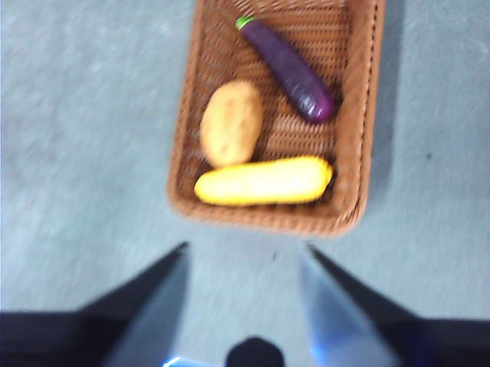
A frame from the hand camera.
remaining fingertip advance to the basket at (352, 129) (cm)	19.8
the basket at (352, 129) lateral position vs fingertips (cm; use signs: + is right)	+9.4
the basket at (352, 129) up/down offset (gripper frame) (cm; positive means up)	+0.3
